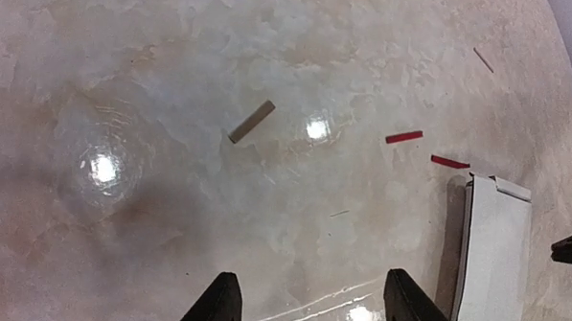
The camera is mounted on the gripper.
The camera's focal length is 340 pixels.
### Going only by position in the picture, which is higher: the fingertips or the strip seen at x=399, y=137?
The strip seen at x=399, y=137

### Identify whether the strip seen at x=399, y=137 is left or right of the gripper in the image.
Right

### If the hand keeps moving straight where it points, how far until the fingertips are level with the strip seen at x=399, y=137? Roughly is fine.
13 cm

